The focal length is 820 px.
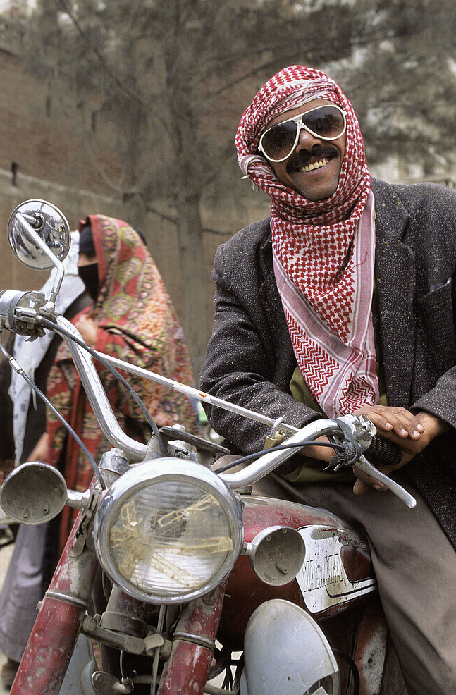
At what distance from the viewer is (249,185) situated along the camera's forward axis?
1087cm

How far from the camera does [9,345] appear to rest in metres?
4.02

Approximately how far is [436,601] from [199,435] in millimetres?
1993

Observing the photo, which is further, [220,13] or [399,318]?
[220,13]

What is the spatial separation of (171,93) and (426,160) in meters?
3.60

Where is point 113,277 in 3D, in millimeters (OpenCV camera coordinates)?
(-501, -308, 3582)

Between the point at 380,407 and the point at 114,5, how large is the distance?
10723 millimetres

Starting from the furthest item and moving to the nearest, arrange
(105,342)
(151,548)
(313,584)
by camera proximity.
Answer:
(105,342)
(313,584)
(151,548)

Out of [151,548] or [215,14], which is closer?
[151,548]

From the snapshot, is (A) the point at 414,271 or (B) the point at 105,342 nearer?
(A) the point at 414,271

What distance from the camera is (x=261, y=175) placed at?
2230 mm

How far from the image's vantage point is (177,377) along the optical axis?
11.7ft

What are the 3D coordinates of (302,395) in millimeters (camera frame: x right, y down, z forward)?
(195, 127, 2154)

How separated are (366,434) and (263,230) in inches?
38.7

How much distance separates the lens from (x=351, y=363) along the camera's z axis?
2.02 metres

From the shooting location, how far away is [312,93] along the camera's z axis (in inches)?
84.6

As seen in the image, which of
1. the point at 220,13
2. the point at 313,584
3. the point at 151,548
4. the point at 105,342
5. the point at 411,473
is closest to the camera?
the point at 151,548

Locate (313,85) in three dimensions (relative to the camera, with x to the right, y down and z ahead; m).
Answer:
(0.23, -0.69, 2.16)

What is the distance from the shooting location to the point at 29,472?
4.80ft

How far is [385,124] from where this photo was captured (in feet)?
36.6

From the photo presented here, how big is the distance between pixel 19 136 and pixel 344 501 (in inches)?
598

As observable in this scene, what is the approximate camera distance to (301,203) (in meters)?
2.13

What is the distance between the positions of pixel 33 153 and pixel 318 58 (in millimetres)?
6958
